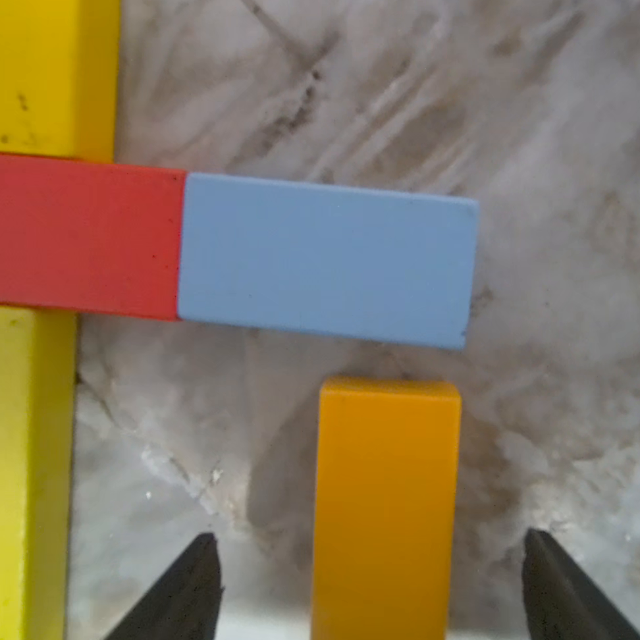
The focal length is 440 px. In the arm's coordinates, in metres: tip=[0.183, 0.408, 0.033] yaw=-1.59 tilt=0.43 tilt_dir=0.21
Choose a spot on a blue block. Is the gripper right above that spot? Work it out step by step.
Blue block: at (326, 260)
Spot straight below the gripper: (377, 556)
Offset right in the picture ≈ -0.010 m
Offset up in the picture ≈ 0.059 m
Picture right, in the arm's axes = (cos(yaw), sin(yaw)) = (cos(-1.59), sin(-1.59)) = (-0.019, -1.000)
Picture up, in the arm's axes = (-sin(yaw), cos(yaw)) = (1.000, -0.019)
Move = offset right × picture right + offset up × picture up = -0.010 × (-0.019, -1.000) + 0.059 × (1.000, -0.019) = (0.059, 0.009) m
Target = tip + move = (0.183, 0.408) + (0.059, 0.009) = (0.242, 0.417) m
Distance to move = √(0.059² + 0.009²) = 0.060 m
Lined up (within 0.02 m)? 0.060 ≥ 0.02, so no
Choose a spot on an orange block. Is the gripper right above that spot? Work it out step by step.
Orange block: at (385, 444)
Spot straight below the gripper: (377, 556)
Offset right in the picture ≈ 0.002 m
Offset up in the picture ≈ 0.024 m
Picture right, in the arm's axes = (cos(yaw), sin(yaw)) = (cos(-1.59), sin(-1.59)) = (-0.019, -1.000)
Picture up, in the arm's axes = (-sin(yaw), cos(yaw)) = (1.000, -0.019)
Move = offset right × picture right + offset up × picture up = 0.002 × (-0.019, -1.000) + 0.024 × (1.000, -0.019) = (0.024, -0.002) m
Target = tip + move = (0.183, 0.408) + (0.024, -0.002) = (0.207, 0.406) m
Distance to move = √(0.024² + (-0.002)²) = 0.024 m
Lined up (within 0.02 m)? 0.024 ≥ 0.02, so no
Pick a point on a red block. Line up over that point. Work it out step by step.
Red block: at (45, 234)
Spot straight below the gripper: (377, 556)
Offset right in the picture ≈ -0.069 m
Offset up in the picture ≈ 0.065 m
Picture right, in the arm's axes = (cos(yaw), sin(yaw)) = (cos(-1.59), sin(-1.59)) = (-0.019, -1.000)
Picture up, in the arm's axes = (-sin(yaw), cos(yaw)) = (1.000, -0.019)
Move = offset right × picture right + offset up × picture up = -0.069 × (-0.019, -1.000) + 0.065 × (1.000, -0.019) = (0.066, 0.068) m
Target = tip + move = (0.183, 0.408) + (0.066, 0.068) = (0.249, 0.476) m
Distance to move = √(0.066² + 0.068²) = 0.095 m
Lined up before moving (within 0.02 m)? 0.095 ≥ 0.02, so no
